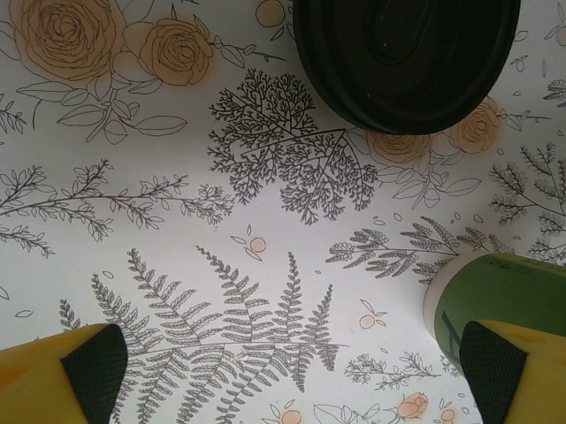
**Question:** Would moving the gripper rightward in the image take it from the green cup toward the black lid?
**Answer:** no

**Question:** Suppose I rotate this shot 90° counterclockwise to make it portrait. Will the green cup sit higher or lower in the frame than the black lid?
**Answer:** higher

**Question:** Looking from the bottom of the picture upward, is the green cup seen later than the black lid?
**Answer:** no

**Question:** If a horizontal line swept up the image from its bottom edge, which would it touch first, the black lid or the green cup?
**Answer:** the green cup

